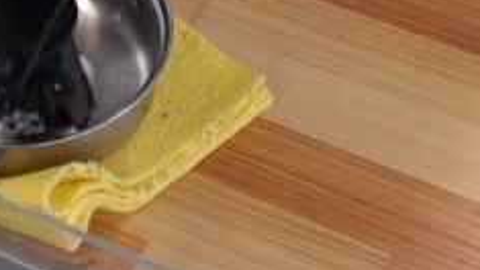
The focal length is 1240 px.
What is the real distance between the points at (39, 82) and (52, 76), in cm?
0.4
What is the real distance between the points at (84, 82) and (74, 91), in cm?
1.4
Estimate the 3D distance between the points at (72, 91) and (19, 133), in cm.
3.6
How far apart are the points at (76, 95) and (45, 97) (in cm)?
0.9
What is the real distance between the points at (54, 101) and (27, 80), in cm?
1.4
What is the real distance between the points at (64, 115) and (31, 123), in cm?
3.4
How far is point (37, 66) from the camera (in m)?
0.347
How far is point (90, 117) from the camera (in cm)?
37.6
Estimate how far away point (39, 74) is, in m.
0.345
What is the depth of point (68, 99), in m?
0.355
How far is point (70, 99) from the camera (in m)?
0.355
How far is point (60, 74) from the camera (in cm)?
34.5
